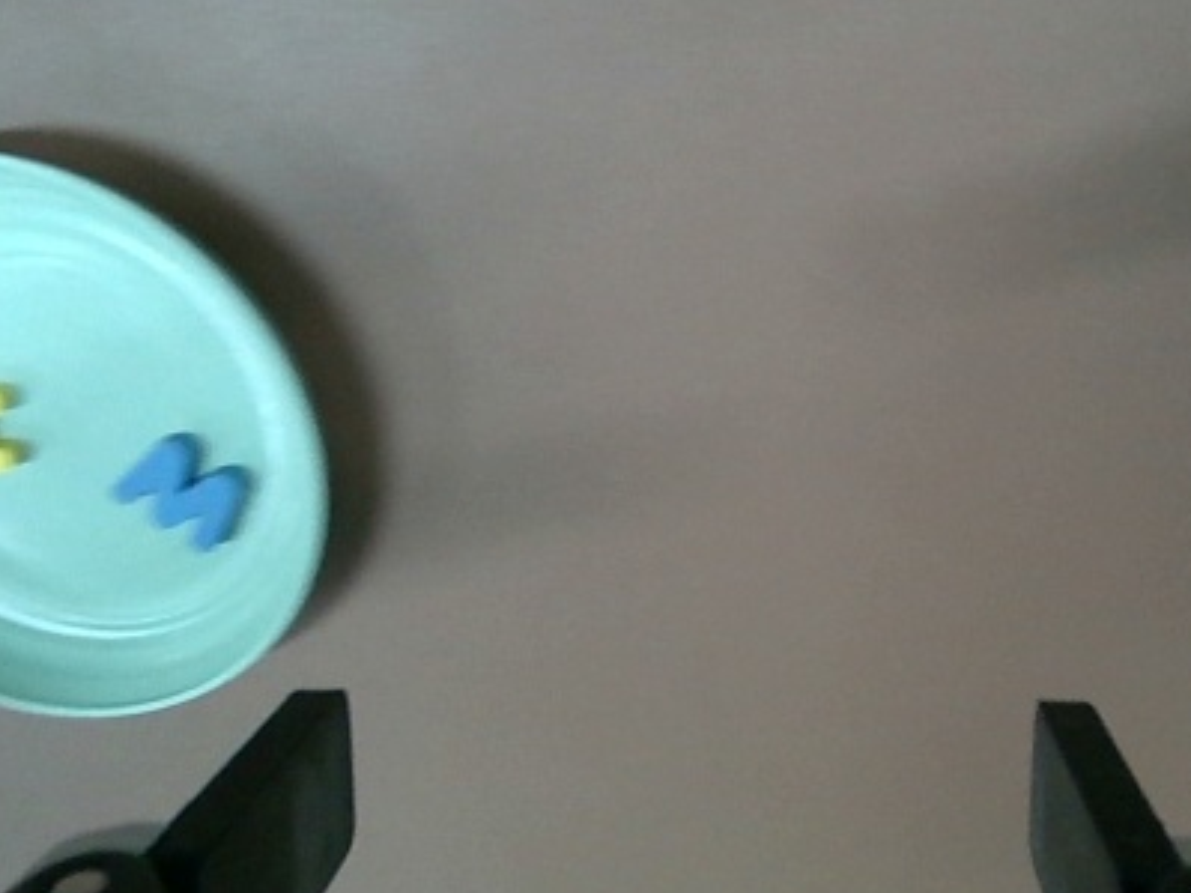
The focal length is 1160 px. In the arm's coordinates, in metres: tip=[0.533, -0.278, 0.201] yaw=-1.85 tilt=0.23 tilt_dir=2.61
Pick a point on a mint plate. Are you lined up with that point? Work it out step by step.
Mint plate: at (43, 622)
Spot straight below the gripper: (771, 317)
Offset right in the image ~ -0.260 m
Offset up in the image ~ -0.111 m
Image right, in the arm's axes = (cos(yaw), sin(yaw)) = (cos(-1.85), sin(-1.85)) = (-0.276, -0.961)
Image up, in the arm's axes = (-sin(yaw), cos(yaw)) = (0.961, -0.276)
Move = offset right * image right + offset up * image up = -0.260 * (-0.276, -0.961) + (-0.111) * (0.961, -0.276) = (-0.035, 0.280) m
New position = tip + move = (0.533, -0.278) + (-0.035, 0.280) = (0.498, 0.002) m
Distance to move = sqrt((-0.035)**2 + 0.280**2) = 0.282 m
Lined up (within 0.02 m)? 0.282 >= 0.02, so no
